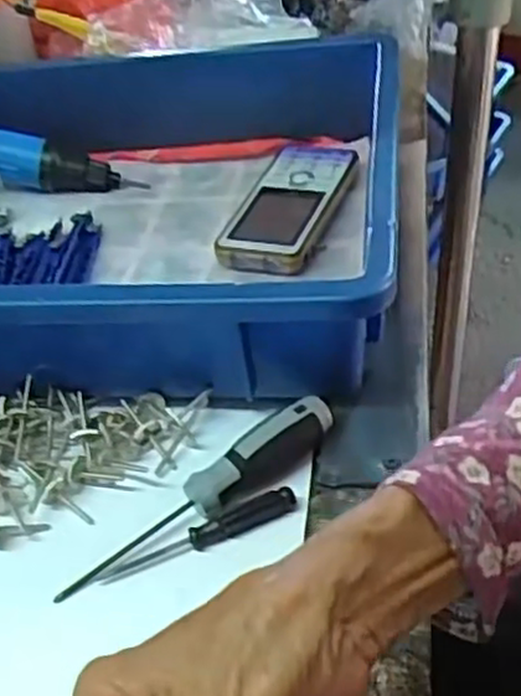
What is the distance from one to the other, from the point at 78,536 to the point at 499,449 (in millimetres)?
198

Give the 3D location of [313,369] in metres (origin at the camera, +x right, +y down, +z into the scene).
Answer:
(0.026, 0.011, 0.408)

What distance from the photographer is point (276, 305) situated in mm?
358

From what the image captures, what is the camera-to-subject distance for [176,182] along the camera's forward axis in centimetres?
60.9

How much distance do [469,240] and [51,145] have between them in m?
0.511

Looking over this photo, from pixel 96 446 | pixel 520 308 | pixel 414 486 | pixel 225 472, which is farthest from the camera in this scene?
pixel 520 308

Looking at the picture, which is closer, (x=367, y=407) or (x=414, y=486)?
(x=414, y=486)

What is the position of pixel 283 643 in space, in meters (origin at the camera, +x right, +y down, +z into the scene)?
(0.006, 0.079, 0.207)

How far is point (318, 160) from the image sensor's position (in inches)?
22.42

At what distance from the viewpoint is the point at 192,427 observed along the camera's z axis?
1.360 ft

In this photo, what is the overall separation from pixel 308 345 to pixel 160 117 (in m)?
0.291

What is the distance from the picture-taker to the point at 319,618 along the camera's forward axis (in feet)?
0.701

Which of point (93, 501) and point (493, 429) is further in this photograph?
point (93, 501)

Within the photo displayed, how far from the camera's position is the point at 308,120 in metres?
0.612

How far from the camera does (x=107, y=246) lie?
549mm

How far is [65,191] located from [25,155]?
0.036 metres

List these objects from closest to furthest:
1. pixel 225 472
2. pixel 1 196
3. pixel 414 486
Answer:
1. pixel 414 486
2. pixel 225 472
3. pixel 1 196

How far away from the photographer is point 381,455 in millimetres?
381

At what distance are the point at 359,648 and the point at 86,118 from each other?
496mm

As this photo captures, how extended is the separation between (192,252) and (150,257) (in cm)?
2.8

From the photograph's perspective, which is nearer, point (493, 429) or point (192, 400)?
point (493, 429)

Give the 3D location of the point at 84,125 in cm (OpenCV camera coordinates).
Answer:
(-12.8, -15.9, 62.6)

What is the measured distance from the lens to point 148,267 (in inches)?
20.77
